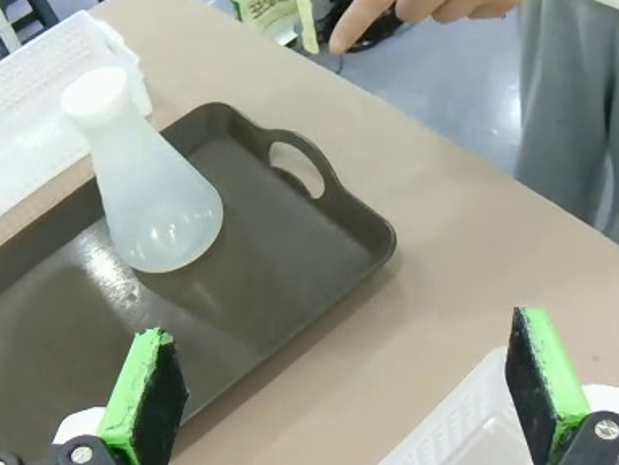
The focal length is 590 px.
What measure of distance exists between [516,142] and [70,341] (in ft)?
5.012

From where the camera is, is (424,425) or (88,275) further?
(88,275)

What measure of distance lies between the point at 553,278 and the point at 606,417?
14.37 inches

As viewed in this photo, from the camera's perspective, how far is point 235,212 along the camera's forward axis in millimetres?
535

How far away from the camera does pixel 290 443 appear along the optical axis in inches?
15.57

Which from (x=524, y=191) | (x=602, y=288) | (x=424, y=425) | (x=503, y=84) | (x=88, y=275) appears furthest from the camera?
(x=503, y=84)

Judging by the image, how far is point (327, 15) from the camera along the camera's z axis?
7.105ft

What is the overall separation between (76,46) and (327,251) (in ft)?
1.624

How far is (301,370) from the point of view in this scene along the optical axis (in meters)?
0.429

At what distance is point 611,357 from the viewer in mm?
378

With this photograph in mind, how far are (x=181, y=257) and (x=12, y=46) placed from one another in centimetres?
219.9

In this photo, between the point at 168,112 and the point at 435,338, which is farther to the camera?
the point at 168,112

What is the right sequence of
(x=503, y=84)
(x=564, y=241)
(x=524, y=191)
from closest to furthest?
(x=564, y=241)
(x=524, y=191)
(x=503, y=84)

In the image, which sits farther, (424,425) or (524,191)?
(524,191)

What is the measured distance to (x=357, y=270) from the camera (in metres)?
0.470

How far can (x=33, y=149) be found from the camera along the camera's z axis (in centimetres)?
58.1

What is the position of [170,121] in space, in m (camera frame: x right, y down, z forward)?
(-0.157, -0.123, 0.640)

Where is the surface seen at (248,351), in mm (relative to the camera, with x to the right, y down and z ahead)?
(-47, 91, 444)

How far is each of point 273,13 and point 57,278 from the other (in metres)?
1.644

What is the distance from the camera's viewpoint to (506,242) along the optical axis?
457mm

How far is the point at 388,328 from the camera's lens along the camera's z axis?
0.436 metres

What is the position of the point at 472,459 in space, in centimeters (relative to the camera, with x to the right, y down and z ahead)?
(10.7, 15.2, 36.1)

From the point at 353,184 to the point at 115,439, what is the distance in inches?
17.39
